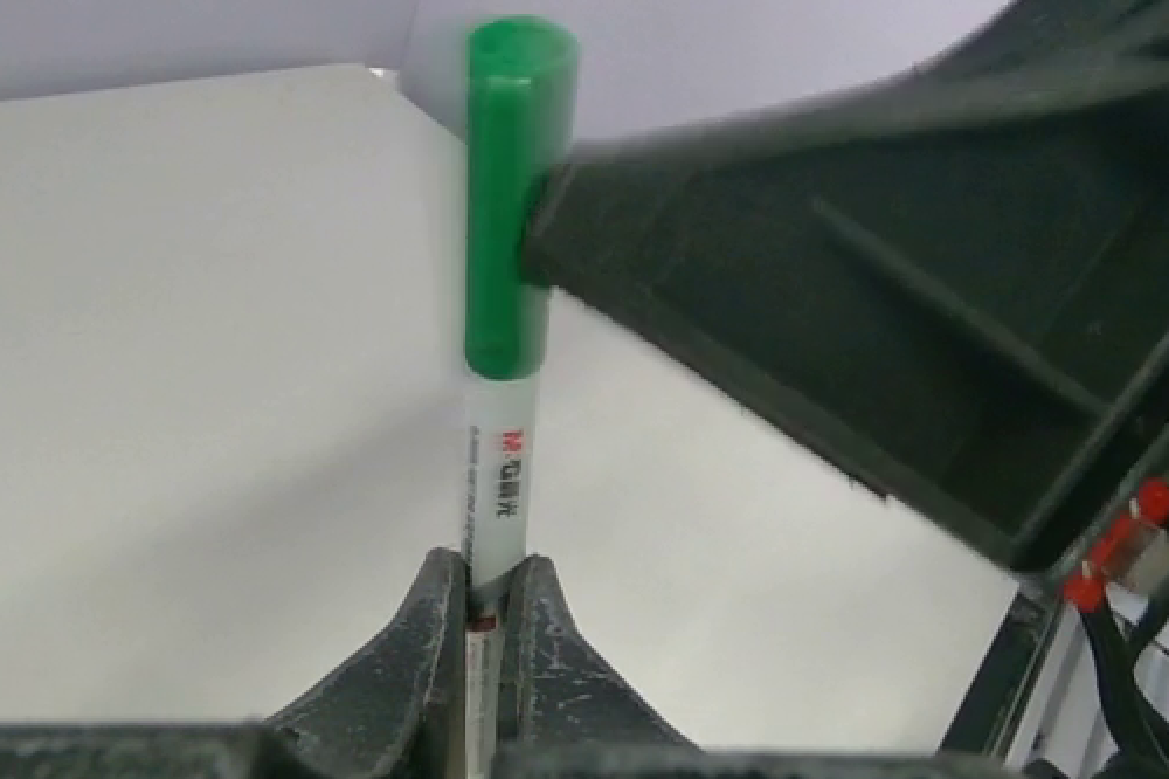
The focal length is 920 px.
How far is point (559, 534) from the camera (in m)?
0.517
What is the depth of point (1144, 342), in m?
0.118
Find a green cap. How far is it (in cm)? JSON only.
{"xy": [522, 59], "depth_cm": 9.9}
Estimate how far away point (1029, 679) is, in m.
0.575
